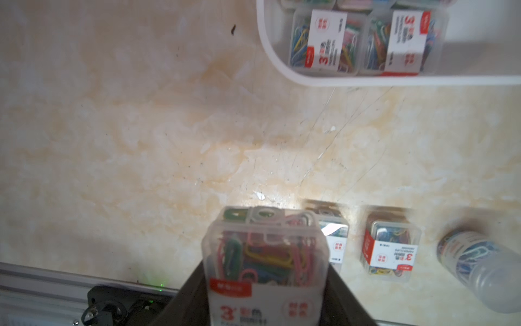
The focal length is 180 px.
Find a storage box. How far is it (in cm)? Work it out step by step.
Pixel: (283, 292)
Edge pixels: (204, 265), (327, 266)
Apparent span = sqrt((327 - 204)**2 + (266 - 265)**2) = 123 px
Actual span ~ 5.2 cm
Depth = focal length * actual span / apparent span = 180 * 5.2 / 123 = 7.6 cm
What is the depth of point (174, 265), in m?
0.27
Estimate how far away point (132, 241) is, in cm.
26.5
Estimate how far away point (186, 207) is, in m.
0.25
